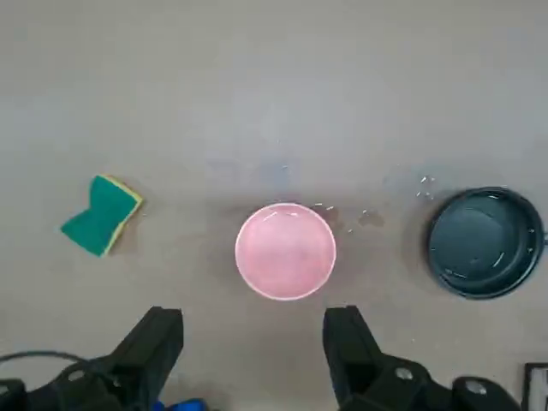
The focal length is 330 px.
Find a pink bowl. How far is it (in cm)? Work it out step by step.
Position in the image: (284, 250)
Opposite edges: (235, 251), (336, 251)
Apparent size = 336 − 235 = 101 px
Real size ≈ 13.7 cm
Distance from the camera = focal length × real size ÷ apparent size = 330 × 13.7 ÷ 101 = 44.8 cm
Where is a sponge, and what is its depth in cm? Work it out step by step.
Position in the image: (101, 215)
Opposite edges: (80, 245), (123, 183)
Apparent size = √((123 − 80)² + (245 − 183)²) = 75 px
Real size ≈ 11.6 cm
Distance from the camera = focal length × real size ÷ apparent size = 330 × 11.6 ÷ 75 = 51.0 cm
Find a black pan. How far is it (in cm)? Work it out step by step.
Position in the image: (485, 242)
Opposite edges: (485, 187), (485, 299)
Apparent size = 299 − 187 = 112 px
Real size ≈ 16.3 cm
Distance from the camera = focal length × real size ÷ apparent size = 330 × 16.3 ÷ 112 = 48.0 cm
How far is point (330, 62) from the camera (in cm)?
45.5
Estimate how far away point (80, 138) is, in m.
0.476
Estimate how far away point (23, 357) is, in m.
0.532
